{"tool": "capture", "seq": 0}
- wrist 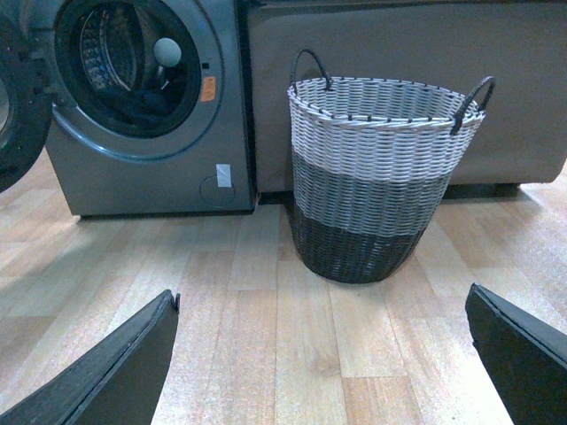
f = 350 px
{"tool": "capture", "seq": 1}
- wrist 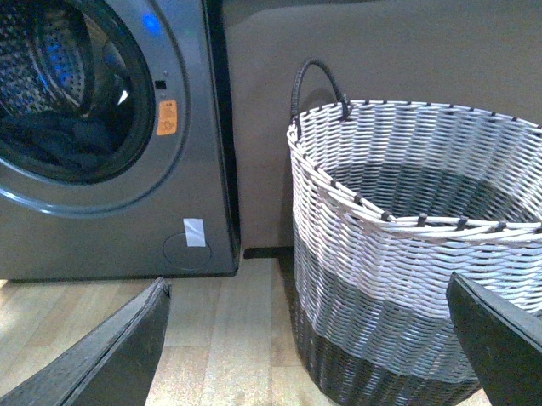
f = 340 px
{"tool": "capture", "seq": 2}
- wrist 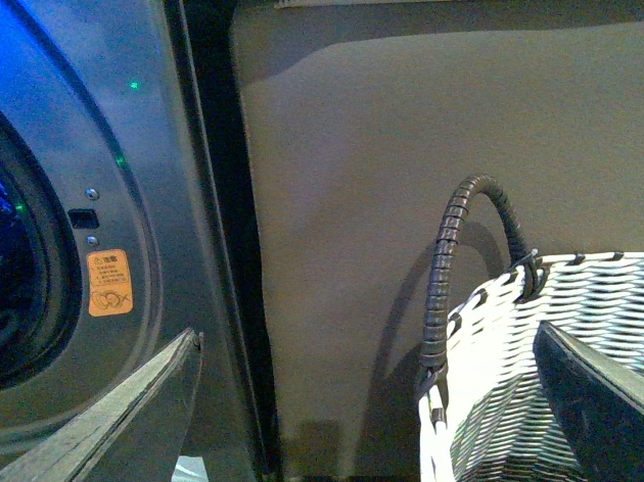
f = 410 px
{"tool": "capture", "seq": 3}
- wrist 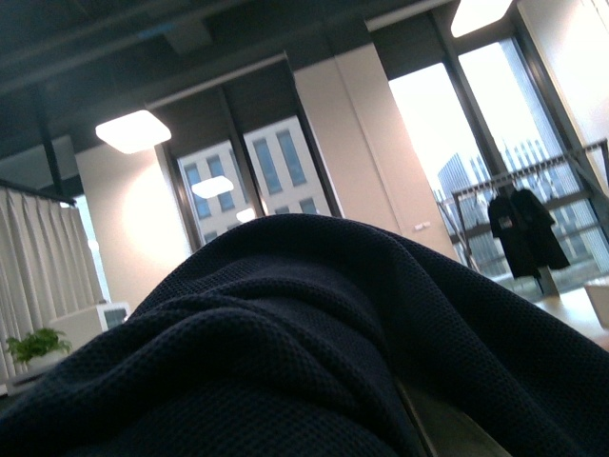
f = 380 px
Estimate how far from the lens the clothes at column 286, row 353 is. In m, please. 0.064 metres
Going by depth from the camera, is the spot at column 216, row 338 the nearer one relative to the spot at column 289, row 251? yes
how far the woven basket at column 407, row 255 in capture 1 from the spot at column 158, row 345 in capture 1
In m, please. 0.292 metres
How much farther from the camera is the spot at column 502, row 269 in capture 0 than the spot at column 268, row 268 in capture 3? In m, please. 0.828 metres
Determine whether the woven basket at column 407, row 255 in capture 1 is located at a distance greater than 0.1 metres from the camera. yes
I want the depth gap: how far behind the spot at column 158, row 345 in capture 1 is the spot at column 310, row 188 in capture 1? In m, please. 0.297 metres
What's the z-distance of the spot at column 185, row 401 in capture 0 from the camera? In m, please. 0.620 metres
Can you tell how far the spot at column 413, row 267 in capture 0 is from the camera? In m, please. 0.926 metres
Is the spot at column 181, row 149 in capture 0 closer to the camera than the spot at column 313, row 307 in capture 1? no
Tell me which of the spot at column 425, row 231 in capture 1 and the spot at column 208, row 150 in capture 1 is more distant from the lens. the spot at column 208, row 150 in capture 1
